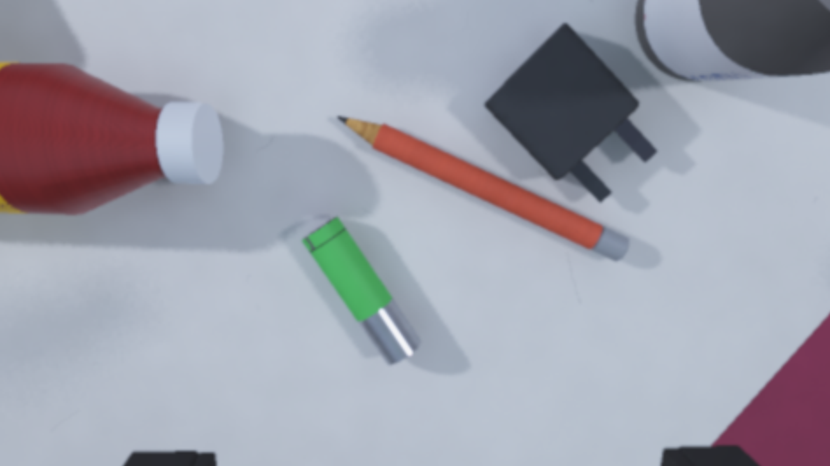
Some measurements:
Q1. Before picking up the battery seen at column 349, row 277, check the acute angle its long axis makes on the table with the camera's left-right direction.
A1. 57°

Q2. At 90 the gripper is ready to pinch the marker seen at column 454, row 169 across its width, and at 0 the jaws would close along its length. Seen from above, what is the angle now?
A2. 23°

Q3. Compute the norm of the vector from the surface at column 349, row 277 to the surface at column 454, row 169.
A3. 6.1cm

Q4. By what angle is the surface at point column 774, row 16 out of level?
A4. 65°

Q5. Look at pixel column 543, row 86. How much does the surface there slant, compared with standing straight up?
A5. 90°

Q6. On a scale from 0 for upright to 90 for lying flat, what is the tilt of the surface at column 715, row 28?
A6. 1°

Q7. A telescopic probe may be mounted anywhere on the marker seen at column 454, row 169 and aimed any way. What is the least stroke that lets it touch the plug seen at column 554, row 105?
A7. 0.8cm

